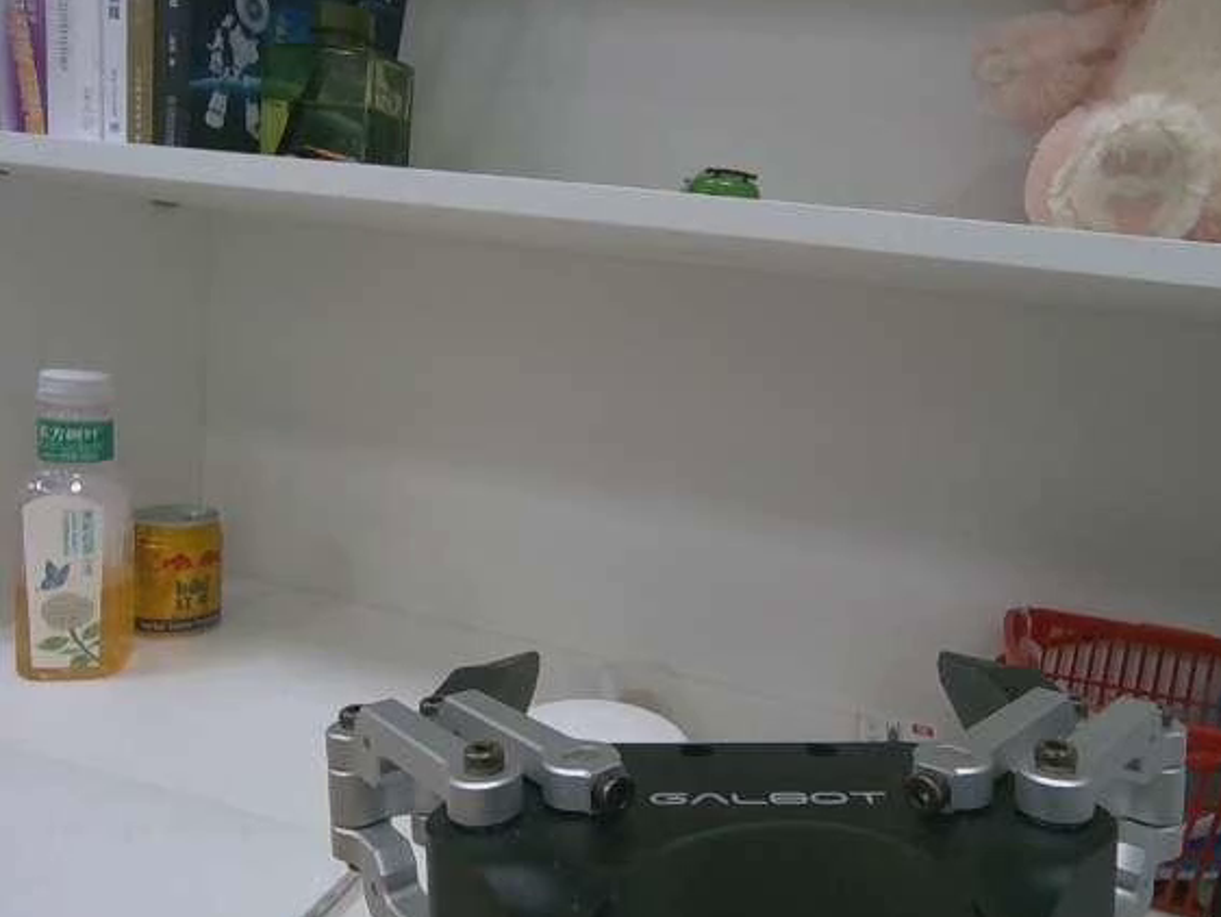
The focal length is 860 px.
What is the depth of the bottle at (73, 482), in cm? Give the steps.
Real span: about 20.8 cm
Opposite edges: (73, 370), (73, 681)
Span in pixels = 681 - 370 = 311 px
Depth = focal length * real span / span in pixels = 860 * 20.8 / 311 = 57.5 cm
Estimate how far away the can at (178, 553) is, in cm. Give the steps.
Real span: about 9.6 cm
Opposite edges: (178, 505), (178, 631)
Span in pixels = 631 - 505 = 126 px
Depth = focal length * real span / span in pixels = 860 * 9.6 / 126 = 65.5 cm
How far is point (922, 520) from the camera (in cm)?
63.3
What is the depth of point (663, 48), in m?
0.637
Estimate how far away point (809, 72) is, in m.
0.613
